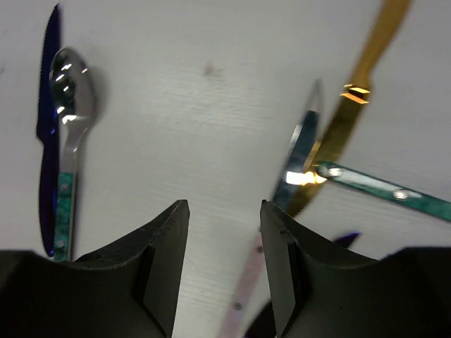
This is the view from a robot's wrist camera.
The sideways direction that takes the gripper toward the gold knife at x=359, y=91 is right.
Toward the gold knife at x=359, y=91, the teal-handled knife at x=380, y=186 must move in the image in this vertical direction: up.
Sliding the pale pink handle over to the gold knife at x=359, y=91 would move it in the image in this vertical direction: up.
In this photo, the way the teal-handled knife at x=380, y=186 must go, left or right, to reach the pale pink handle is left.
